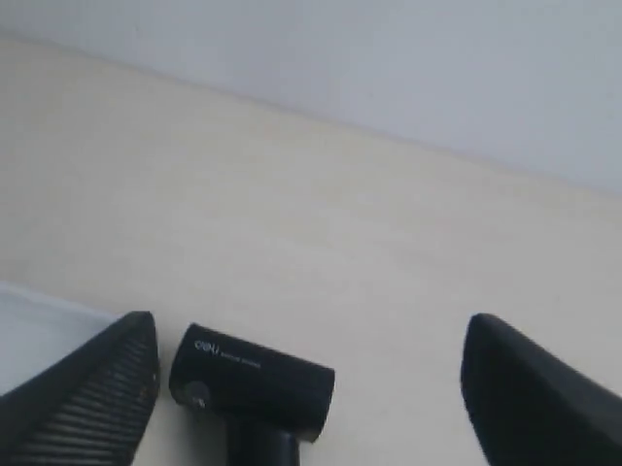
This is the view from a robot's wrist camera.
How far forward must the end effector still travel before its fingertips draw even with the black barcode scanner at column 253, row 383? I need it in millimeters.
~118 mm
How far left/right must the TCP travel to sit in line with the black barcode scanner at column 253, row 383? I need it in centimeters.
left: 3.0 cm
